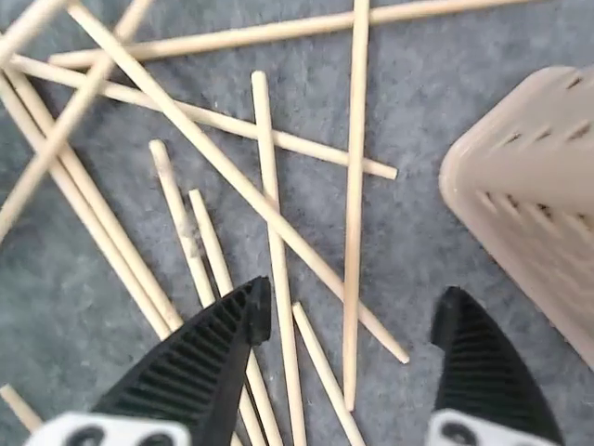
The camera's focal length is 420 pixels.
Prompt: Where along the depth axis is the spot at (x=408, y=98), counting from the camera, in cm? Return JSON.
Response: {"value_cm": 17.3}

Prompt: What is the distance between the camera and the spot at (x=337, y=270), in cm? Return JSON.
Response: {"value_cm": 17.9}

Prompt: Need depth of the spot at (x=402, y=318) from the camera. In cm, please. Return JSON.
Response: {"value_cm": 18.3}

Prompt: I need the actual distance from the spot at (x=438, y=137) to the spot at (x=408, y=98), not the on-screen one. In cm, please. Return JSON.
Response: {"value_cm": 2.1}

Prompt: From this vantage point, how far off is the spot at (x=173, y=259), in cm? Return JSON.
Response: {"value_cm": 17.5}

